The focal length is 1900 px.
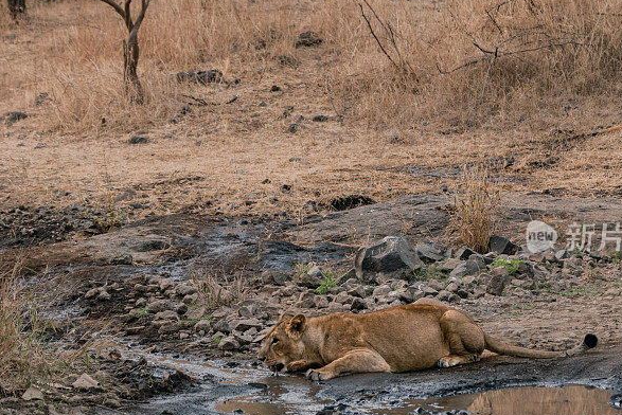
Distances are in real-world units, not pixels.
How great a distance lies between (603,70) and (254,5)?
33.8 feet

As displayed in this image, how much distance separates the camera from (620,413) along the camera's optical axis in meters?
10.3

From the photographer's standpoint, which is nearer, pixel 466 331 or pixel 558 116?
pixel 466 331

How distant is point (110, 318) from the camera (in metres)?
15.5

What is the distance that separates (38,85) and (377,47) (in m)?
6.00

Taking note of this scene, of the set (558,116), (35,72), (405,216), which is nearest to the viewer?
(405,216)

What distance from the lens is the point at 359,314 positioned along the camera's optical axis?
43.4 feet

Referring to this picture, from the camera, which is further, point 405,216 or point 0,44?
point 0,44

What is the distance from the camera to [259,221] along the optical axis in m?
20.3

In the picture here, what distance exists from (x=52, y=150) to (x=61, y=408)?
1702cm

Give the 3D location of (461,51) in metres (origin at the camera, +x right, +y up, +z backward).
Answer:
(2.16, 2.24, -27.28)

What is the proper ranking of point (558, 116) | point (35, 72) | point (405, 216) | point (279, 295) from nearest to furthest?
1. point (279, 295)
2. point (405, 216)
3. point (558, 116)
4. point (35, 72)

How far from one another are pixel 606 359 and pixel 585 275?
3770 millimetres

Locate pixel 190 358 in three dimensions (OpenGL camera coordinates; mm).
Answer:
(-874, -1092, -13733)

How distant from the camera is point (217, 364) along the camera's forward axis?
13.3 metres

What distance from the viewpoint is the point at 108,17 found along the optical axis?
118 feet

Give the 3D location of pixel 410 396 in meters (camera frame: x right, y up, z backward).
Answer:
(0.60, -1.14, -11.41)

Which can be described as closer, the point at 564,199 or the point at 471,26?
the point at 564,199

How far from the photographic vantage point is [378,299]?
49.4 ft

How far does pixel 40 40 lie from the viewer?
36439 mm

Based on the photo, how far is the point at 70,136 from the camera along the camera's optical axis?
92.6 ft

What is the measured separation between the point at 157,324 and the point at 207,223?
5308 millimetres

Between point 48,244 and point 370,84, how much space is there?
909 cm
